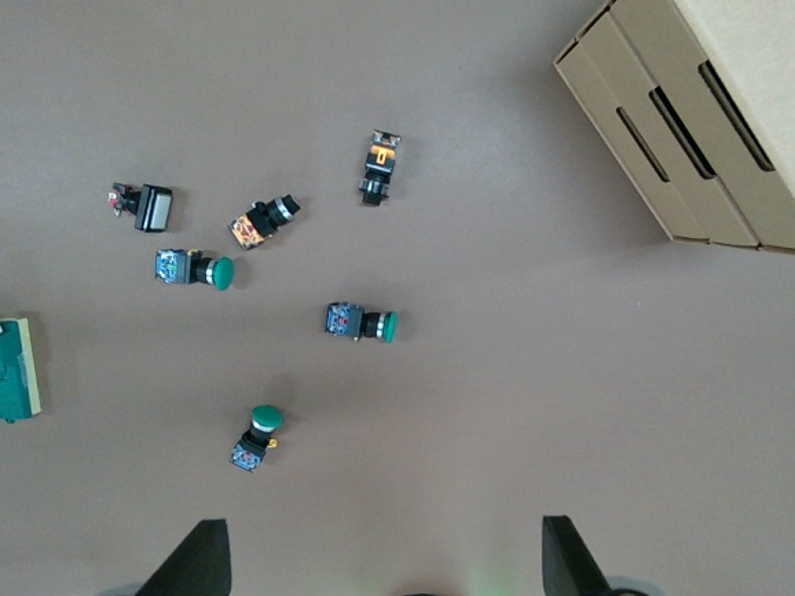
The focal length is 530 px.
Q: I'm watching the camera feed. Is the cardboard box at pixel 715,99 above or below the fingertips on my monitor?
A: Above.
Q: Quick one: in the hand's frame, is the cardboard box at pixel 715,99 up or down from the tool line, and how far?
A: Up by 0.196 meters.
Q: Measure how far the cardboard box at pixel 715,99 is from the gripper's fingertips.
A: 0.366 meters.
